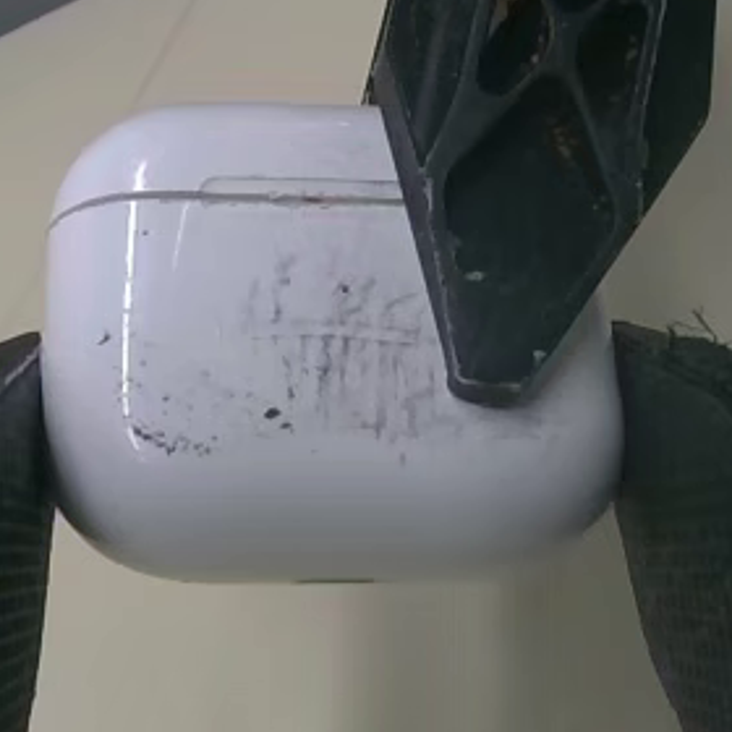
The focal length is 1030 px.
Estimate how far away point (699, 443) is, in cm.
7.7
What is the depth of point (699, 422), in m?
0.077
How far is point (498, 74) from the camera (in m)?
0.084
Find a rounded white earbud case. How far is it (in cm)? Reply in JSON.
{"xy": [257, 422], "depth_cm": 8.3}
